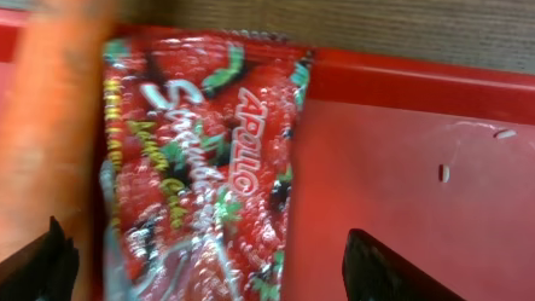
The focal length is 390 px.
Aligning with the red tray at (403,116). Lateral correction? Vertical correction? I need it in inches. Leave out the unit. Use signs: + is right and up. Answer: +2.6, +0.5
quick check: the orange carrot at (38,181) left or right of the tool tip Answer: left
Find how much the orange carrot at (38,181) is above or below the end effector axis, per the wrist camera. I need it in inches. Leave out the unit. Use signs: + is up. Answer: +0.5
